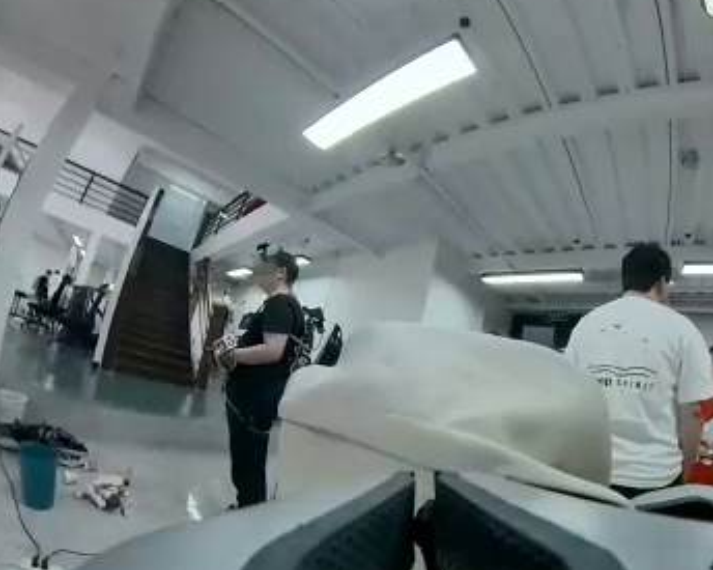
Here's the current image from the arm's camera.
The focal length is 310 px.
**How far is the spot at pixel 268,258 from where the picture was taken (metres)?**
Looks like 1.83m.

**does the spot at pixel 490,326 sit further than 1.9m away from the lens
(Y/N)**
Y

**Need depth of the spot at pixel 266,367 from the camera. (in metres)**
I'd say 1.59m.

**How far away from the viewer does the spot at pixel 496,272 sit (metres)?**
Somewhere near 3.25m.

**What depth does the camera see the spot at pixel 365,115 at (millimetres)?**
Close to 1702mm.

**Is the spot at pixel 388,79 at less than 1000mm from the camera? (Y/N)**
N

